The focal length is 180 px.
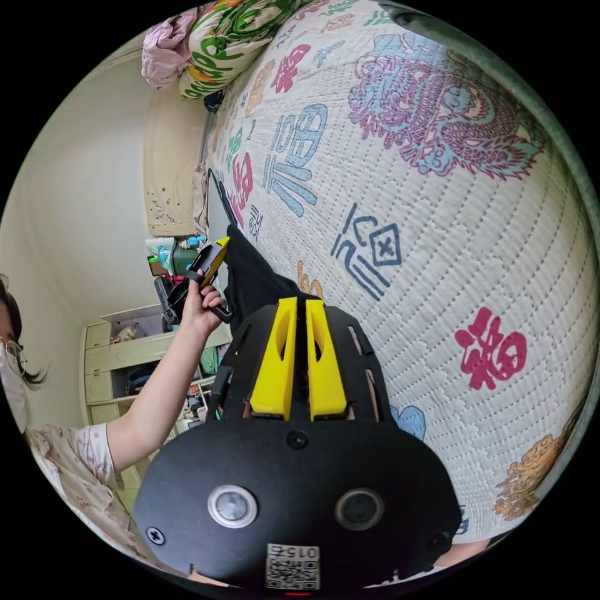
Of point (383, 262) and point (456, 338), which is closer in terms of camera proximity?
point (456, 338)

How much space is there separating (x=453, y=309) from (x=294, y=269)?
0.895ft

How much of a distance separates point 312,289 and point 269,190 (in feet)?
0.934

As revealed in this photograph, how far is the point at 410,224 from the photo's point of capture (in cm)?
14.2

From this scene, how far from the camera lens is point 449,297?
0.128m

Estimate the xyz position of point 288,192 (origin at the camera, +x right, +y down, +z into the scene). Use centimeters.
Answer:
(-2.4, -22.7, 30.3)

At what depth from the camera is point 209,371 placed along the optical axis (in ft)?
11.504

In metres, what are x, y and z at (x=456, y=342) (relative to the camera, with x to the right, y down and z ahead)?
(0.149, 0.032, 0.126)

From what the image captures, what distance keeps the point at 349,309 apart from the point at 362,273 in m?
0.054

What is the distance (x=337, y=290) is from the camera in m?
0.251

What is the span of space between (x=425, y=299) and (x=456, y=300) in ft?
0.104

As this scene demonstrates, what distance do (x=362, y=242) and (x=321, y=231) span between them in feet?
0.262

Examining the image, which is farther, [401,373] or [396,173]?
[401,373]

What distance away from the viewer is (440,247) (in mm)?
124

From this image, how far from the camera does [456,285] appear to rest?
119 mm

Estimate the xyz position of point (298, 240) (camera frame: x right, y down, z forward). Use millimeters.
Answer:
(-4, -123, 305)

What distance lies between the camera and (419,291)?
6.00 inches

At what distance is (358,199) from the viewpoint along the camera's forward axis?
0.184m

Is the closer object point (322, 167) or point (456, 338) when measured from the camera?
point (456, 338)

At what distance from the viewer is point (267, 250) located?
0.425 metres

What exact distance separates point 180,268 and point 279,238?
9.675 ft
